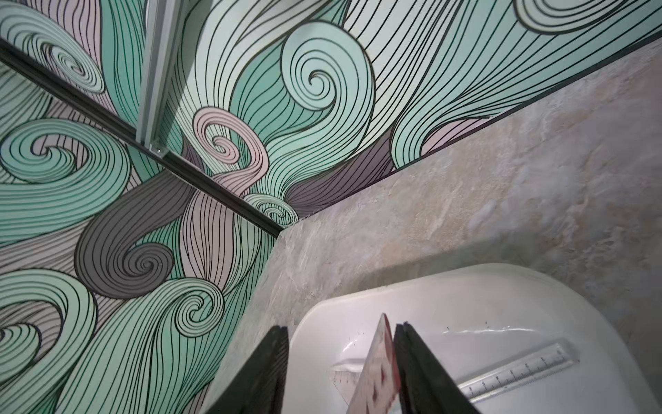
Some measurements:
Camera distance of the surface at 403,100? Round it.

That's 0.34 m.

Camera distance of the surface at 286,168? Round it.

That's 0.50 m.

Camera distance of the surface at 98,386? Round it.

That's 0.42 m.

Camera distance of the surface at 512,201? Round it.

That's 0.21 m.

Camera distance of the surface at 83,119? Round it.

That's 0.49 m.

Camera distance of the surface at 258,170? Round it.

That's 0.53 m.

